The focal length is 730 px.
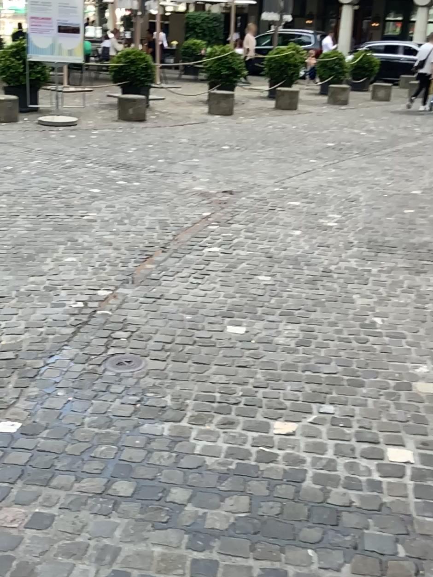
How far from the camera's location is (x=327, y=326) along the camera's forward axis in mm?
4168

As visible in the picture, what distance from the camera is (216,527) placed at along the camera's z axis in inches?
93.4

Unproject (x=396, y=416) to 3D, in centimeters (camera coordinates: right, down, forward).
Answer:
(78, 55, 317)

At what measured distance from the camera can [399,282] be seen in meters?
4.95

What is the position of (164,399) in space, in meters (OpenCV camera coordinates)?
(-0.23, 0.49, 3.24)

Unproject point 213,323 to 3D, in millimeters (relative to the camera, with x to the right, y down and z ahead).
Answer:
(-19, 199, 4148)

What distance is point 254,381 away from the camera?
345cm

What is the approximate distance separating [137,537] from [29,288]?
101 inches

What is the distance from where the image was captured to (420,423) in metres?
3.11

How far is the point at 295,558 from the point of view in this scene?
7.31 feet

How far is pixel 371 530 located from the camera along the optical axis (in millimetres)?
2376

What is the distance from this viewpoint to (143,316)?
4215 mm

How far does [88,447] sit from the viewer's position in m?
2.82
